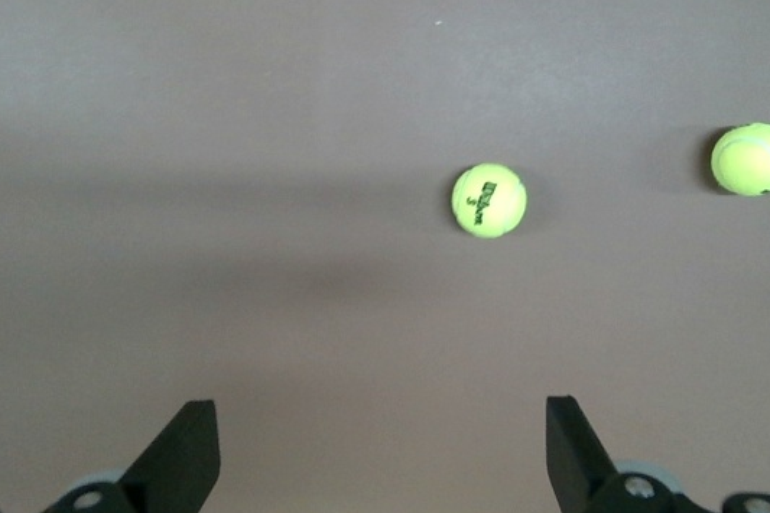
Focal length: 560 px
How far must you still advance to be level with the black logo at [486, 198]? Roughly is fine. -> approx. 34cm
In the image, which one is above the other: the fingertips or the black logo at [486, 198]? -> the black logo at [486, 198]
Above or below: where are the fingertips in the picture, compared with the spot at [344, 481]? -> above
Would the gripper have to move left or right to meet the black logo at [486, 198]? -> right
